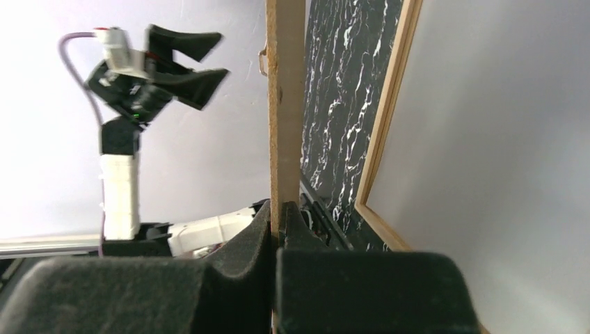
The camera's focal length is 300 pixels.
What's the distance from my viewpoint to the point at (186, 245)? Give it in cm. 63.9 centimeters from the camera.
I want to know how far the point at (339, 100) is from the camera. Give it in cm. Close to 62.1 centimeters.
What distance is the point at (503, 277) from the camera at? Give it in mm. Somewhere near 280 millimeters.
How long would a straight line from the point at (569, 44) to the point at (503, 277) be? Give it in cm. ~20.5 centimeters
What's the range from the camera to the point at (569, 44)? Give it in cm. It's 23.5 centimeters away.
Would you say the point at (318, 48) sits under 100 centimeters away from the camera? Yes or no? yes
